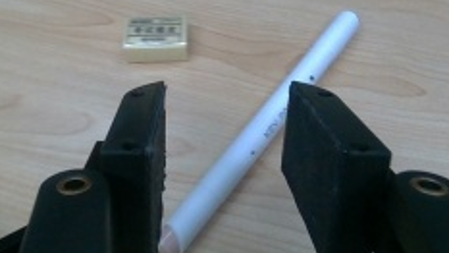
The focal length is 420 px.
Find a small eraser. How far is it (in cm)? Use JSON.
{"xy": [155, 41], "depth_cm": 20.9}
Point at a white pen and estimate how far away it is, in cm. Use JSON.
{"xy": [226, 172], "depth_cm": 17.0}
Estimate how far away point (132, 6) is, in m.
0.241
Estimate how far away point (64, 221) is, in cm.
6.3
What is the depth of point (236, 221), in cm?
17.0
